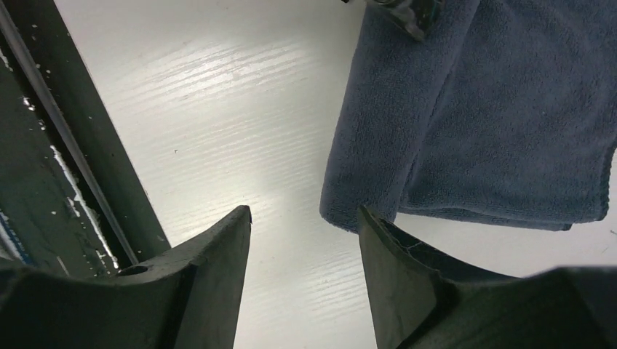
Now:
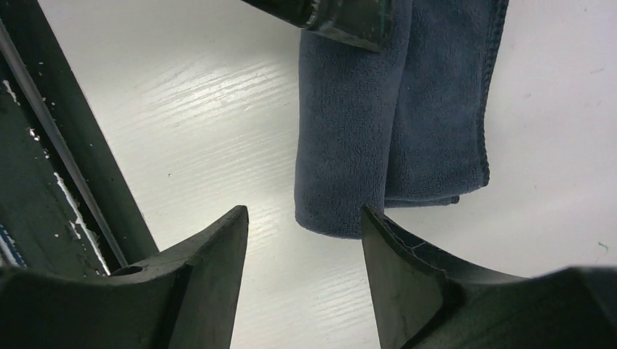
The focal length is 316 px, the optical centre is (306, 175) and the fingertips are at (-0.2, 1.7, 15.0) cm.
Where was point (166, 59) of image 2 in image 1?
[177, 27]
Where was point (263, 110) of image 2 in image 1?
[278, 85]
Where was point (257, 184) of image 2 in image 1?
[269, 163]
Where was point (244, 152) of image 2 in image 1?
[256, 129]
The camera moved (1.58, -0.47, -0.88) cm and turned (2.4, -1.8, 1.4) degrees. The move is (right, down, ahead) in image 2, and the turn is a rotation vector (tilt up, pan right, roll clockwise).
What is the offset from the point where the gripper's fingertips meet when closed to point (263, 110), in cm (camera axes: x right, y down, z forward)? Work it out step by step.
Same point in image 1: (278, 85)
Lens distortion: small
Without the rotation = (278, 85) rotated by (-2.4, 1.8, -1.4) degrees = (286, 100)
Shift in x = 286 - 263 = 23 px
Pixels from centre = 286 - 306 = -20 px
Depth = (focal length × move right - pixels from centre × move ahead) / shift = (316 × 1.58 - (-20) × (-0.88)) / 23 = (499.28 - 17.6) / 23 = 481.68 / 23 = 20.9 cm
Right of the camera = (x - centre x) × depth / focal length = (263 - 306) × 20.9 / 316 = -2.8 cm
Down from the camera = (y - centre y) × depth / focal length = (110 - 175) × 20.9 / 316 = -4.3 cm
From the fingertips = (right, down, depth) - fingertips = (-2.8, -4.3, 20.9) - (-0.2, 1.7, 15.0) = (-2.6, -6.0, 5.9) cm
Between the fingers? no
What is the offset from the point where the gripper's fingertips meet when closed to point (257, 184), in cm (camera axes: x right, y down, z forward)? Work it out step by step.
Same point in image 1: (269, 163)
Lens distortion: small
Without the rotation = (269, 163) rotated by (-2.4, 1.8, -1.4) degrees = (279, 177)
Shift in x = 279 - 257 = 22 px
Pixels from centre = 279 - 306 = -27 px
Depth = (focal length × move right - pixels from centre × move ahead) / shift = (316 × 1.58 - (-27) × (-0.88)) / 22 = (499.28 - 23.76) / 22 = 475.52 / 22 = 21.6 cm
Right of the camera = (x - centre x) × depth / focal length = (257 - 306) × 21.6 / 316 = -3.3 cm
Down from the camera = (y - centre y) × depth / focal length = (184 - 175) × 21.6 / 316 = 0.6 cm
From the fingertips = (right, down, depth) - fingertips = (-3.3, 0.6, 21.6) - (-0.2, 1.7, 15.0) = (-3.1, -1.1, 6.6) cm
Between the fingers? no
